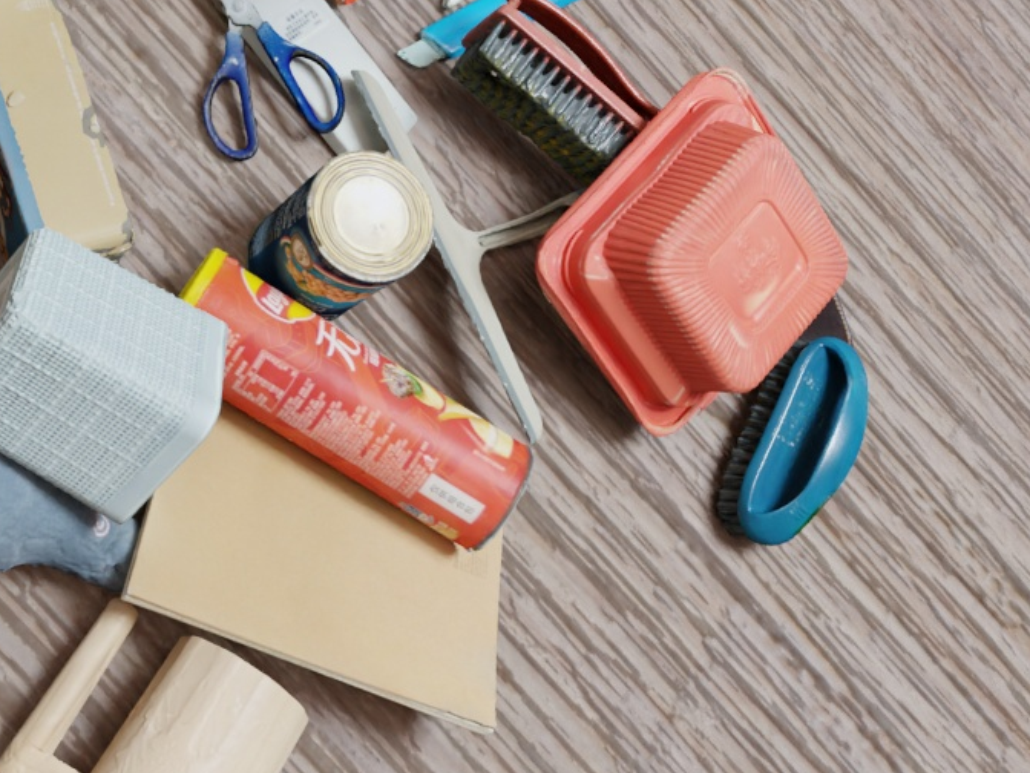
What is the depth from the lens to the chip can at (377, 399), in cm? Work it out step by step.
Edge pixels: (182, 298), (510, 509)
Actual span across the line of sight ~ 21.7 cm
Span in pixels = sqrt((510 - 182)**2 + (509 - 298)**2) = 390 px
Focal length ~ 1410 px
Distance = focal length * actual span / span in pixels = 1410 * 21.7 / 390 = 78.5 cm
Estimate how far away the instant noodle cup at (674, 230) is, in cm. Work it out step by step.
Edge pixels: (576, 339), (802, 172)
Actual span across the line of sight ~ 16.7 cm
Span in pixels = sqrt((802 - 576)**2 + (339 - 172)**2) = 281 px
Distance = focal length * actual span / span in pixels = 1410 * 16.7 / 281 = 83.8 cm
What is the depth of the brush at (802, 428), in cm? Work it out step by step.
Edge pixels: (846, 342), (755, 542)
Actual span across the line of sight ~ 13.9 cm
Span in pixels = sqrt((846 - 755)**2 + (542 - 342)**2) = 220 px
Distance = focal length * actual span / span in pixels = 1410 * 13.9 / 220 = 89.1 cm
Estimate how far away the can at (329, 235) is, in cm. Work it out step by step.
Edge pixels: (284, 293), (414, 175)
Actual span across the line of sight ~ 9.9 cm
Span in pixels = sqrt((414 - 284)**2 + (293 - 175)**2) = 176 px
Distance = focal length * actual span / span in pixels = 1410 * 9.9 / 176 = 79.3 cm
